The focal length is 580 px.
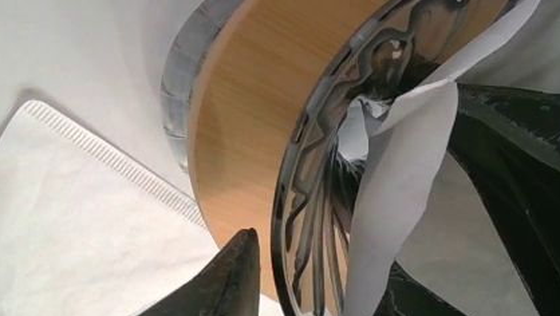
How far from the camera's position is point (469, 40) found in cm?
12.6

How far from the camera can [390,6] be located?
0.106m

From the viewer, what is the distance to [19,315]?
0.264m

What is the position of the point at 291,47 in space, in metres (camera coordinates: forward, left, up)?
(0.158, -0.003, 0.030)

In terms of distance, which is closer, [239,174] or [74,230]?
[239,174]

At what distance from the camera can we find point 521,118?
117 mm

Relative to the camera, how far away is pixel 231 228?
0.555 feet

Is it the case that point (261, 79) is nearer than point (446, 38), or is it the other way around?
point (446, 38)

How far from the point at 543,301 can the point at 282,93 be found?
86 millimetres

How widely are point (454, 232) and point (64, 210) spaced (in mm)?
178

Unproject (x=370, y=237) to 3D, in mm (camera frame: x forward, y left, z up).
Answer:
(93, -15, -13)

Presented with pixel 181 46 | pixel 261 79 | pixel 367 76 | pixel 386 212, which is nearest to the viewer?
pixel 386 212

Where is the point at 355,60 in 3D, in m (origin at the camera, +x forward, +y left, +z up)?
(0.109, -0.014, 0.018)

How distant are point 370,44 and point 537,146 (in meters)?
0.038

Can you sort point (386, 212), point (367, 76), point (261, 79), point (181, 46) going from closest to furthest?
point (386, 212) → point (367, 76) → point (261, 79) → point (181, 46)

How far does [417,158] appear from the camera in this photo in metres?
0.087

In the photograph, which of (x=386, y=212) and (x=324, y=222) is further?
(x=324, y=222)

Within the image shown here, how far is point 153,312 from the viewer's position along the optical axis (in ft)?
0.302

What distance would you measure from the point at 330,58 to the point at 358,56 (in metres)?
0.052

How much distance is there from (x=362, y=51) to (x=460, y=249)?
6.5 centimetres

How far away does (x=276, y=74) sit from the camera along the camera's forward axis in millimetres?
159

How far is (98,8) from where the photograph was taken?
241mm

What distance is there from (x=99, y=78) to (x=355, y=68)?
16.6 cm
